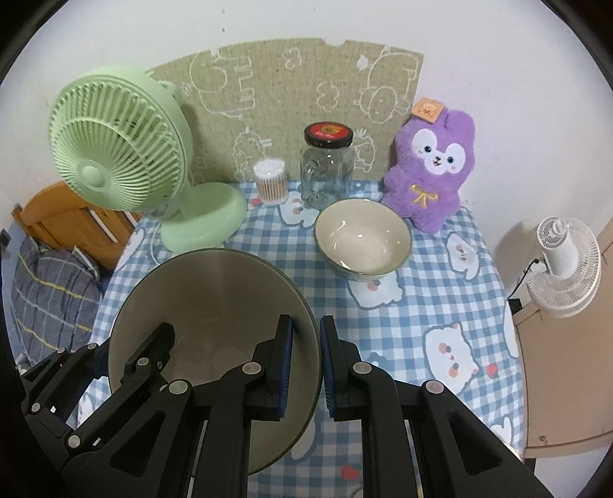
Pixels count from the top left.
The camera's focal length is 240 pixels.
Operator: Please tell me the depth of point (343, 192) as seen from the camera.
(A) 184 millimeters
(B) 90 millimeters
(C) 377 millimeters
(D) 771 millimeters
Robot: C
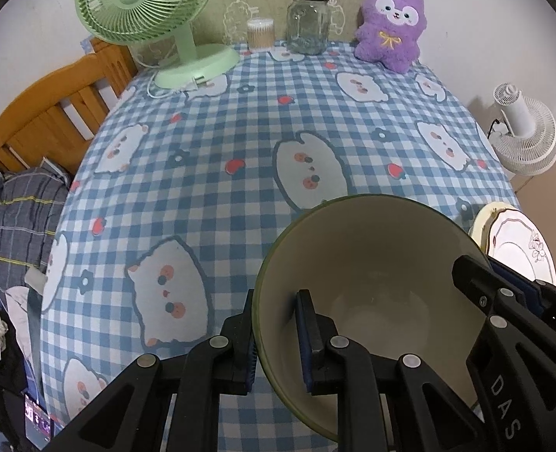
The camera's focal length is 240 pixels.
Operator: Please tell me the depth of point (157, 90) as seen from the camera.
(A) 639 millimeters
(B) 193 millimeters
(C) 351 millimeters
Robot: C
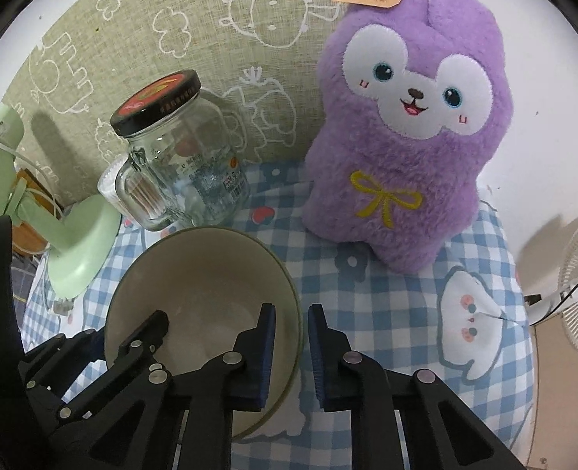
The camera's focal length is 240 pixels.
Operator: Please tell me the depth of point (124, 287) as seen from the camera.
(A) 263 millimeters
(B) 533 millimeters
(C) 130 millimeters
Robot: C
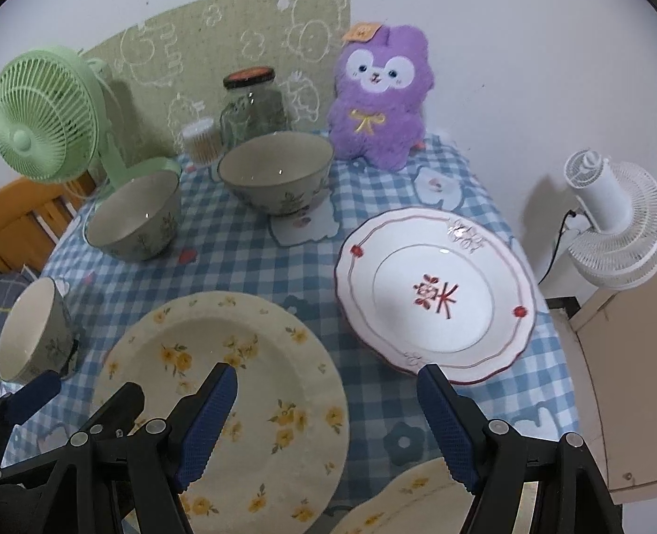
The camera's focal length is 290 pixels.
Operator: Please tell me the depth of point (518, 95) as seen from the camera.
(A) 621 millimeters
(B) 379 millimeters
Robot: B
